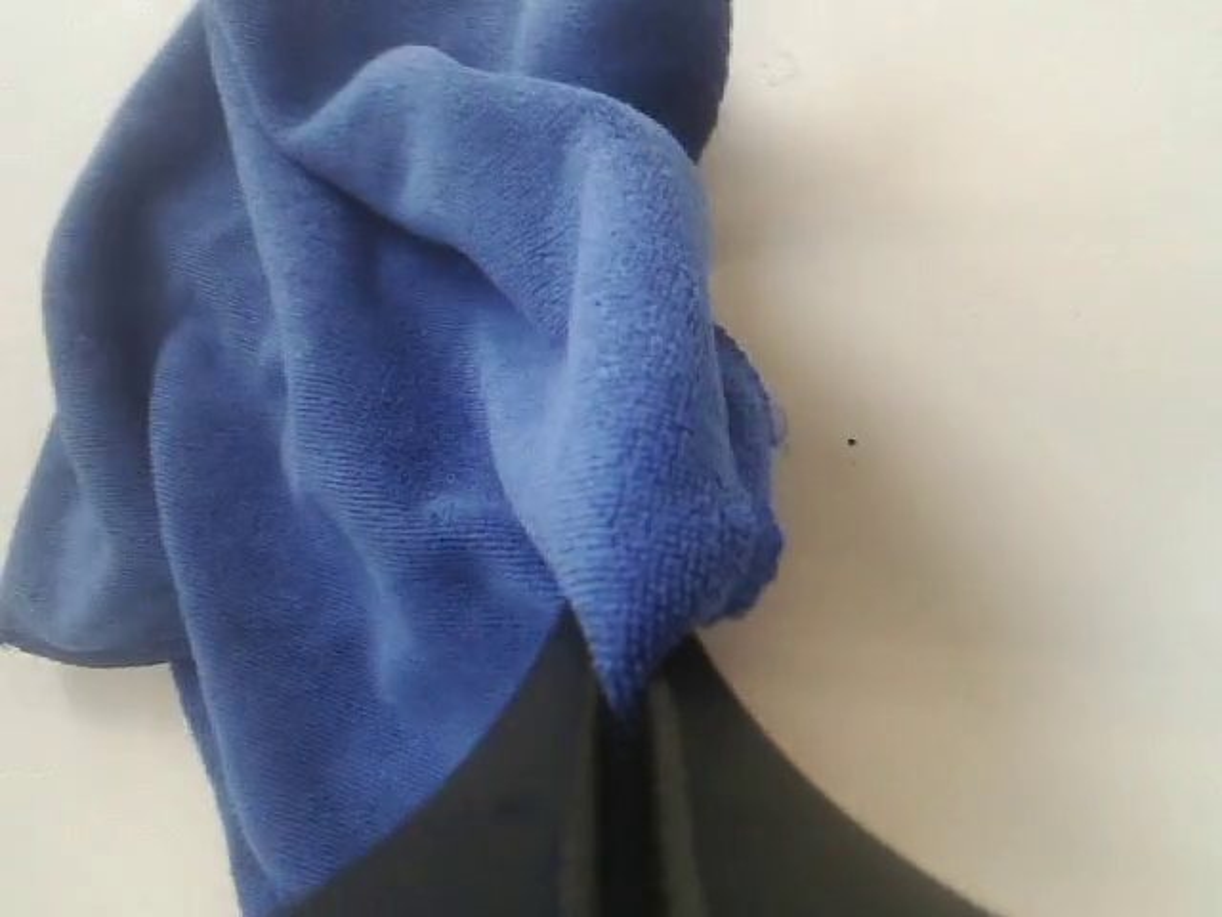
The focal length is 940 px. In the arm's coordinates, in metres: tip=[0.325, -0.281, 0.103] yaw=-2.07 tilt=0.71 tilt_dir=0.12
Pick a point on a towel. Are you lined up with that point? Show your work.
Towel: pixel (384, 440)
Spot straight below the gripper: (787, 646)
Gap right in the picture ≈ -0.060 m
Gap up in the picture ≈ 0.038 m
Picture right, in the arm's axes = (cos(yaw), sin(yaw)) = (cos(-2.07), sin(-2.07)) = (-0.479, -0.878)
Picture up, in the arm's axes = (-sin(yaw), cos(yaw)) = (0.878, -0.479)
Move = gap right · picture right + gap up · picture up = -0.060 · (-0.479, -0.878) + 0.038 · (0.878, -0.479) = (0.062, 0.034) m
Target = tip + move = (0.325, -0.281) + (0.062, 0.034) = (0.387, -0.247) m
Distance to move = √(0.062² + 0.034²) = 0.071 m
Lined up (within 0.02 m)? 0.071 ≥ 0.02, so no
